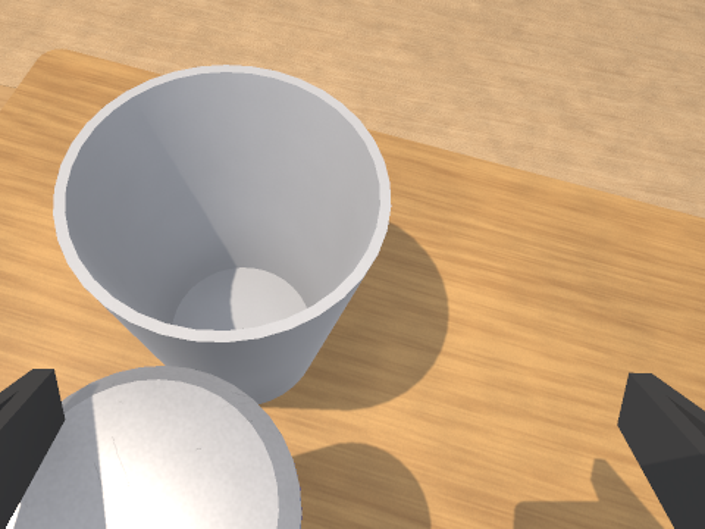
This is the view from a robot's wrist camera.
Of the spot at pixel [547, 431] and the spot at pixel [436, 130], nearest the camera position is the spot at pixel [547, 431].
The camera is separated from the cup at [225, 219] by 24.3cm.
Looking through the camera, the spot at pixel [395, 224] is about 29.5cm away.
The direct distance between the cup at [225, 219] and the spot at pixel [547, 431] works out to 15.4cm.
